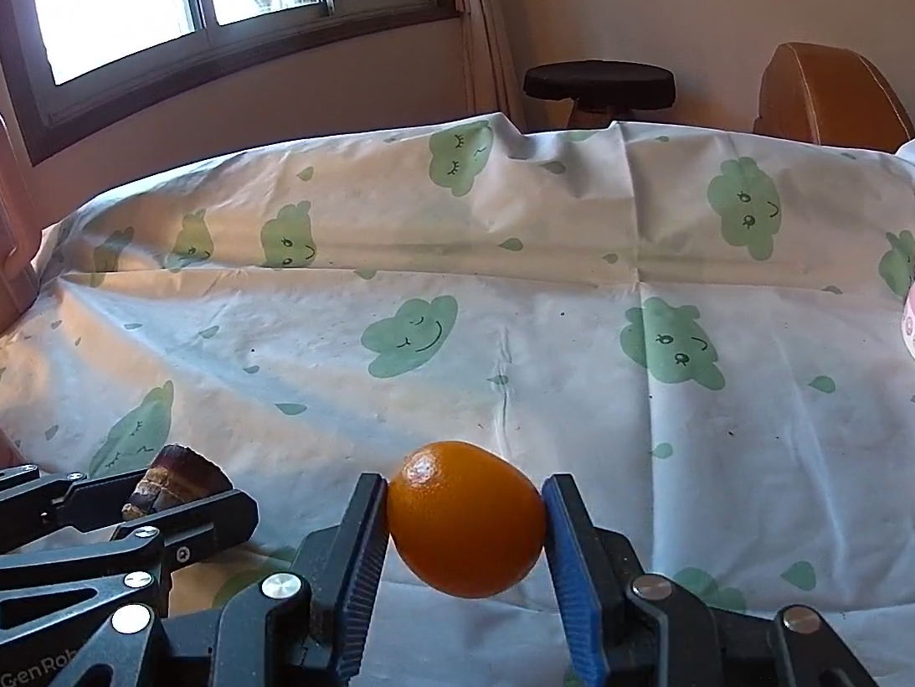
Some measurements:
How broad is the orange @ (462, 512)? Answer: ~3.7 centimeters
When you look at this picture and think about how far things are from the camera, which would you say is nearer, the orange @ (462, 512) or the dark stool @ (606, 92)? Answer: the orange
